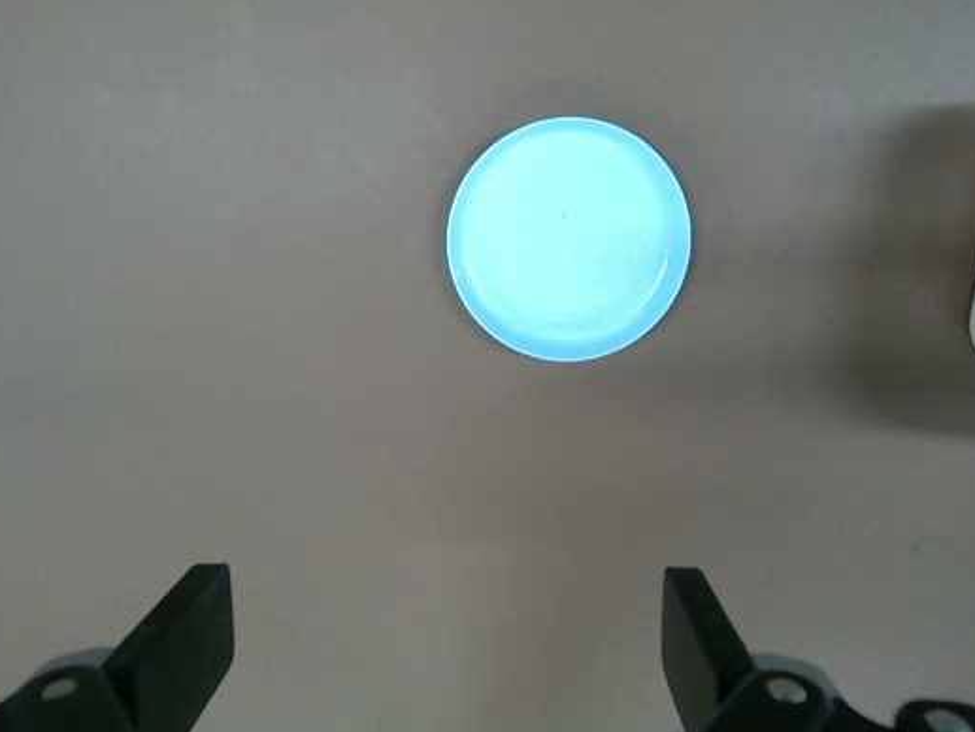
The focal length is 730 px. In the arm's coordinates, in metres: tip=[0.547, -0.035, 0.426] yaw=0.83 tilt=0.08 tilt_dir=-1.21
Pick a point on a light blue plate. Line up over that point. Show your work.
Light blue plate: at (568, 219)
Spot straight below the gripper: (499, 324)
Gap right in the picture ≈ 0.055 m
Gap up in the picture ≈ 0.082 m
Picture right, in the arm's axes = (cos(yaw), sin(yaw)) = (cos(0.83), sin(0.83)) = (0.675, 0.738)
Picture up, in the arm's axes = (-sin(yaw), cos(yaw)) = (-0.738, 0.675)
Move = gap right × picture right + gap up × picture up = 0.055 × (0.675, 0.738) + 0.082 × (-0.738, 0.675) = (-0.023, 0.096) m
New position = tip + move = (0.547, -0.035) + (-0.023, 0.096) = (0.524, 0.061) m
Distance to move = √((-0.023)² + 0.096²) = 0.099 m
Lined up before the move (within 0.02 m)? 0.099 ≥ 0.02, so no
